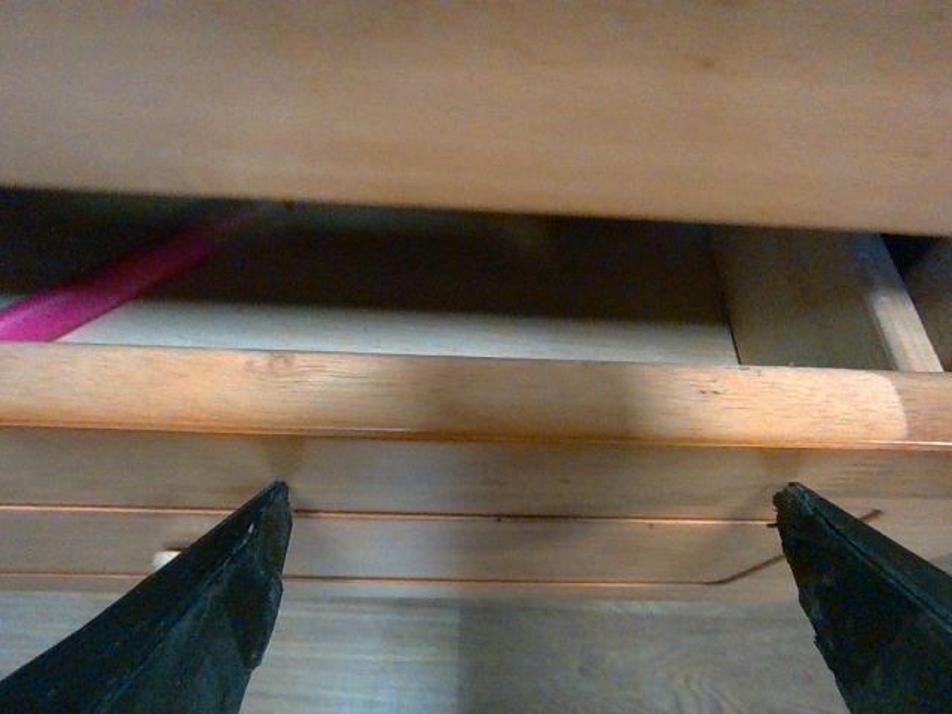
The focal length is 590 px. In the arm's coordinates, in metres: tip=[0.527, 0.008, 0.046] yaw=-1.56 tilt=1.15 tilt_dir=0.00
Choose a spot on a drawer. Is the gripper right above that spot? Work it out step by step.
Drawer: pixel (500, 405)
Going straight down, the gripper lands at: (523, 496)
Error right in the image ≈ -0.006 m
Error up in the image ≈ 0.004 m
Image right, in the arm's axes = (cos(yaw), sin(yaw)) = (cos(-1.56), sin(-1.56)) = (0.011, -1.000)
Image up, in the arm's axes = (-sin(yaw), cos(yaw)) = (1.000, 0.011)
Move = error right × image right + error up × image up = -0.006 × (0.011, -1.000) + 0.004 × (1.000, 0.011) = (0.004, 0.006) m
Goal = tip + move = (0.527, 0.008) + (0.004, 0.006) = (0.531, 0.014) m
Length of the move = √(0.004² + 0.006²) = 0.007 m
Lined up (within 0.02 m)? 0.007 < 0.02, so yes
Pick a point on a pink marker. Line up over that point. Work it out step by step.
Pink marker: pixel (51, 313)
Going straight down, the gripper lands at: (523, 496)
Error right in the image ≈ -0.150 m
Error up in the image ≈ 0.087 m
Image right, in the arm's axes = (cos(yaw), sin(yaw)) = (cos(-1.56), sin(-1.56)) = (0.011, -1.000)
Image up, in the arm's axes = (-sin(yaw), cos(yaw)) = (1.000, 0.011)
Move = error right × image right + error up × image up = -0.150 × (0.011, -1.000) + 0.087 × (1.000, 0.011) = (0.085, 0.151) m
Goal = tip + move = (0.527, 0.008) + (0.085, 0.151) = (0.612, 0.159) m
Length of the move = √(0.085² + 0.151²) = 0.173 m
Lined up to begin with (within 0.02 m)? 0.173 ≥ 0.02, so no
